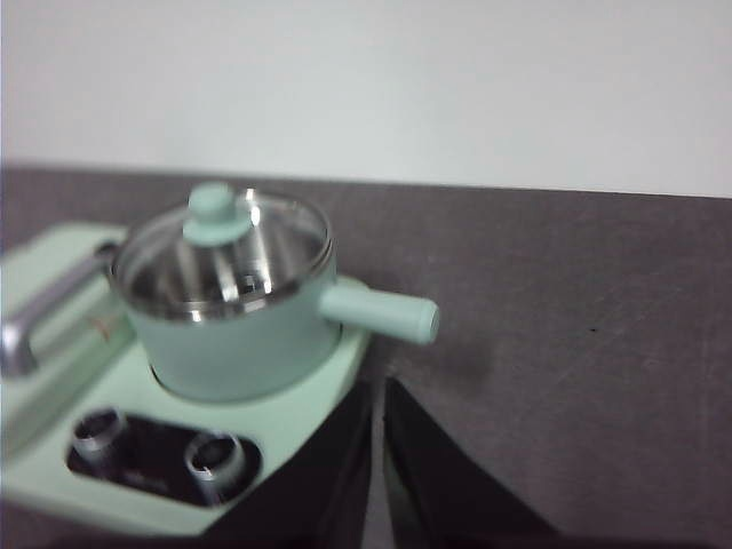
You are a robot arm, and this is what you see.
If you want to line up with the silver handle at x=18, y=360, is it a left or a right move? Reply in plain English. Left, no doubt.
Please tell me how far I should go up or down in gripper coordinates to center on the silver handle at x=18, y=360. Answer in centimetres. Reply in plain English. It's 11cm down in the gripper's frame.
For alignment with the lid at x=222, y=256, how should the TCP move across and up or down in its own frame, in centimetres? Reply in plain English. You'd move 11cm to the left and 5cm down.
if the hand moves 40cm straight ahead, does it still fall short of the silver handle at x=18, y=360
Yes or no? no
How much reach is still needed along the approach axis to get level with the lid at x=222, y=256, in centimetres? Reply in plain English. The lid at x=222, y=256: 24cm.
